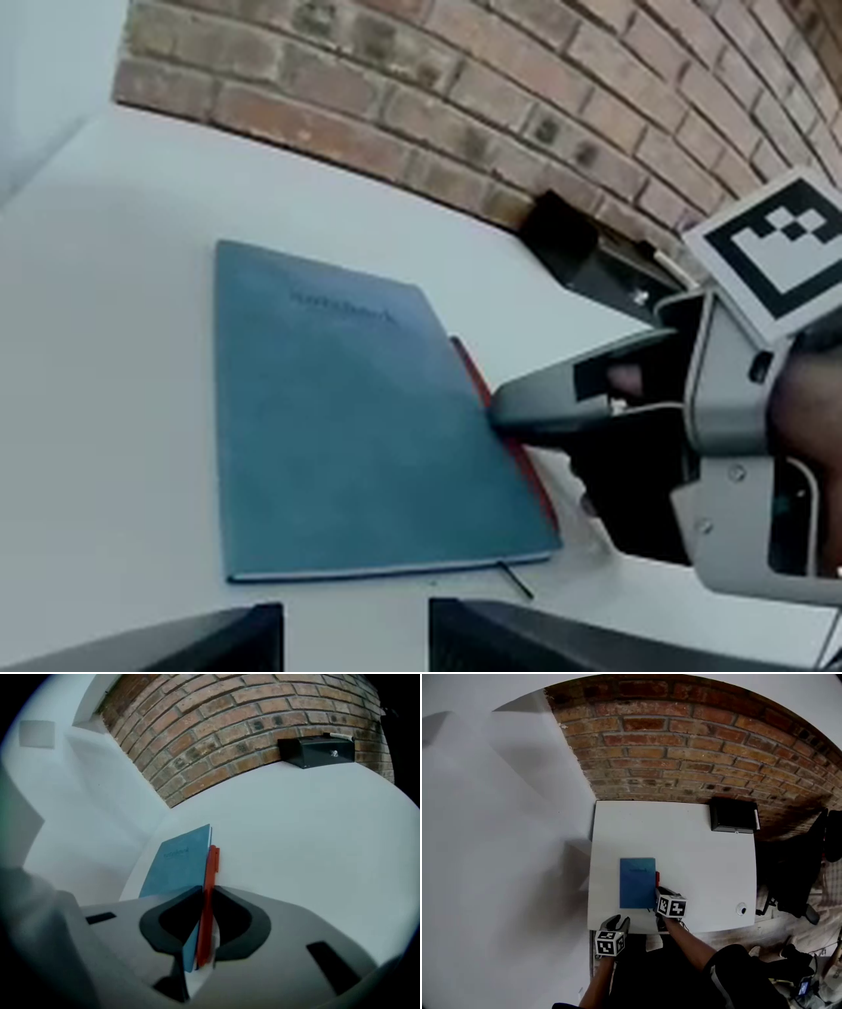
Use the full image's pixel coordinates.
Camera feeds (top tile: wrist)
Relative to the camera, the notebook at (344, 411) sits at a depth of 8.1 inches.
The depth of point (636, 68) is 22.8 inches.
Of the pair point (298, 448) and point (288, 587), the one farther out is point (298, 448).
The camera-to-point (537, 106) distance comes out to 22.7 inches.
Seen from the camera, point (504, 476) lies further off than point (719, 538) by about 3.0 inches.
